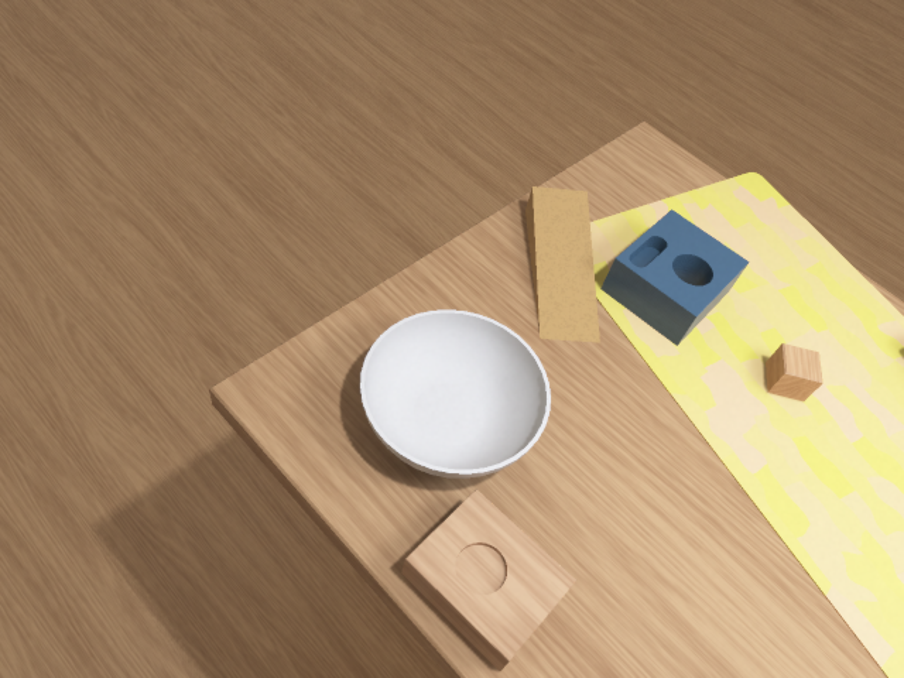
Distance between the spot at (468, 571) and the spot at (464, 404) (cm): 14
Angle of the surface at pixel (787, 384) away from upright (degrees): 0
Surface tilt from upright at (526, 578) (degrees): 90
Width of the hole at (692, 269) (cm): 4
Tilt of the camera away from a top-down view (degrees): 37
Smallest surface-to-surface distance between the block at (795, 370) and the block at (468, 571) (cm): 27
